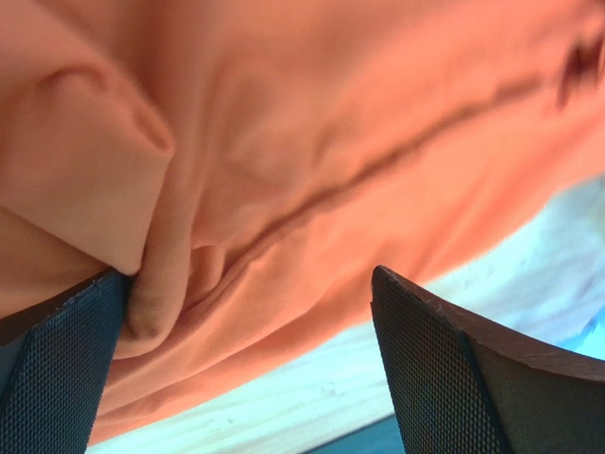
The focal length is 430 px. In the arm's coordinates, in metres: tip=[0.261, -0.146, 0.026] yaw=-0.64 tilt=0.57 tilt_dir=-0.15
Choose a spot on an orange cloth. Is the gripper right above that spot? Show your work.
Orange cloth: pixel (316, 125)
Going straight down, the gripper lands at: (221, 243)
Error right in the picture ≈ 0.039 m
Error up in the picture ≈ 0.040 m
Picture right, in the arm's axes = (cos(yaw), sin(yaw)) = (cos(-0.64), sin(-0.64)) = (0.802, -0.597)
Picture up, in the arm's axes = (-sin(yaw), cos(yaw)) = (0.597, 0.802)
Move = error right × picture right + error up × picture up = 0.039 × (0.802, -0.597) + 0.040 × (0.597, 0.802) = (0.055, 0.009) m
Goal = tip + move = (0.261, -0.146) + (0.055, 0.009) = (0.316, -0.137) m
Distance to move = √(0.055² + 0.009²) = 0.056 m
Lined up (within 0.02 m)? 0.056 ≥ 0.02, so no
